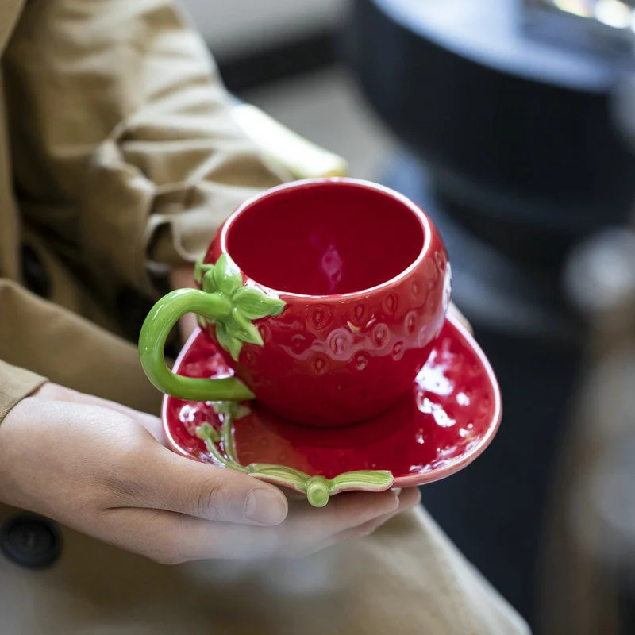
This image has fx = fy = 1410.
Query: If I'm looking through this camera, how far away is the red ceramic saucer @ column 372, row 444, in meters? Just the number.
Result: 0.611
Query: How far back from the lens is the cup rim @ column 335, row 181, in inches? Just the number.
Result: 25.1
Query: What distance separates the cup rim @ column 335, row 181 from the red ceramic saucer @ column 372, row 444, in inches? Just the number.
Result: 4.8
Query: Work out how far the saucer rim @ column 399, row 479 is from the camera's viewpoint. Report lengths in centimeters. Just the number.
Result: 57.5
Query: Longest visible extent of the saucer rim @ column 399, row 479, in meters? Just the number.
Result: 0.143
